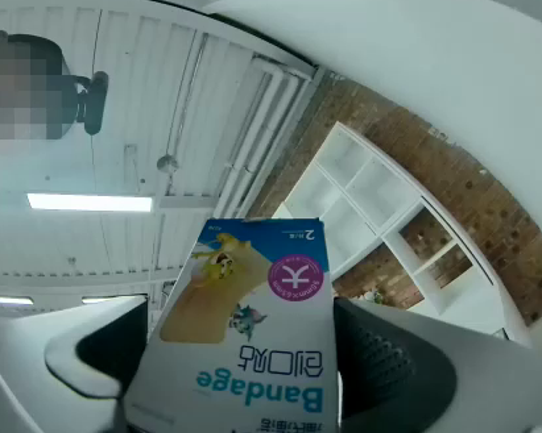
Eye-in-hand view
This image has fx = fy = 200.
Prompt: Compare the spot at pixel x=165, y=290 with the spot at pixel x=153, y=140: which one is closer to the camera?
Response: That would be the spot at pixel x=153, y=140.

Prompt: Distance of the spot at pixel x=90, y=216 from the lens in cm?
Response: It's 198 centimetres away.

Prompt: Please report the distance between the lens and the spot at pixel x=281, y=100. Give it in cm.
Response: I'd estimate 157 centimetres.

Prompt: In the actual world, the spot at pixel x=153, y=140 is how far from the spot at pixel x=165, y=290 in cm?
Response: Somewhere around 384 centimetres.

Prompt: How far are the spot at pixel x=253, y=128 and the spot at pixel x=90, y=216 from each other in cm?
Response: Just about 238 centimetres.

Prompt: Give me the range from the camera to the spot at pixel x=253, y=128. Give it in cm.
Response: 168 centimetres from the camera.

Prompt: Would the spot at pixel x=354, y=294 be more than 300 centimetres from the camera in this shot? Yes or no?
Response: no

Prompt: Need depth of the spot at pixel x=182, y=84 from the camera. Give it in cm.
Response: Close to 145 centimetres.

